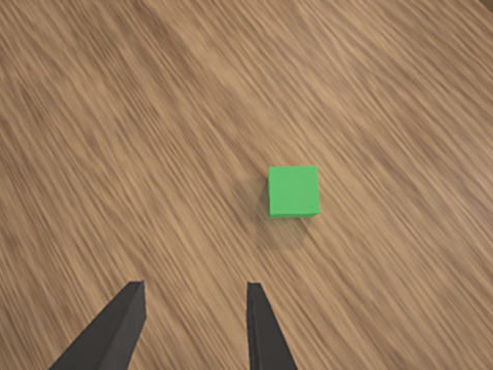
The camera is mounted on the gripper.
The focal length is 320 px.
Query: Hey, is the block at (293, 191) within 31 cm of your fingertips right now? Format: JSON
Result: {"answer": true}
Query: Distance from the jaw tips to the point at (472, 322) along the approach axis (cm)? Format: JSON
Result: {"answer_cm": 9.5}
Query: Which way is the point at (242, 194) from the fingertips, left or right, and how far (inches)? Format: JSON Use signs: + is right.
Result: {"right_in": 0.8}
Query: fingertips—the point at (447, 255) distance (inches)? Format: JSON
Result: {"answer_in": 7.9}
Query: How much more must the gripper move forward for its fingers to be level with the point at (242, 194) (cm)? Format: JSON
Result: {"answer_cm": 14.4}
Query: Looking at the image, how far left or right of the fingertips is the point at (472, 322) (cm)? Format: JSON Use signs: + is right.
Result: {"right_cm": 17.1}
